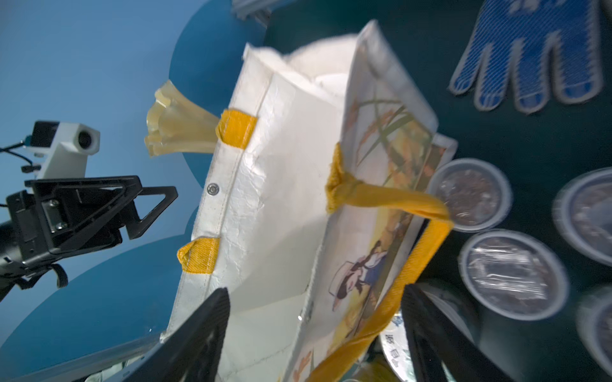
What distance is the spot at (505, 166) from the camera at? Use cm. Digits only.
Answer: 24.4
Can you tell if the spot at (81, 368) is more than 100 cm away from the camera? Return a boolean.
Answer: False
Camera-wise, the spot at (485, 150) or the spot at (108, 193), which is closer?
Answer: spot at (108, 193)
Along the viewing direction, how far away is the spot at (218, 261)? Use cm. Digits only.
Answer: 26.6
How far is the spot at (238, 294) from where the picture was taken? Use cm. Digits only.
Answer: 27.1
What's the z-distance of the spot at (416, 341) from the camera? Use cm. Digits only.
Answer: 8.5
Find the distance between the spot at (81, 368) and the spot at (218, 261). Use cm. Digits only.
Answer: 68.1
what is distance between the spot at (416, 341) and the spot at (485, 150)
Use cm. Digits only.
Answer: 26.2
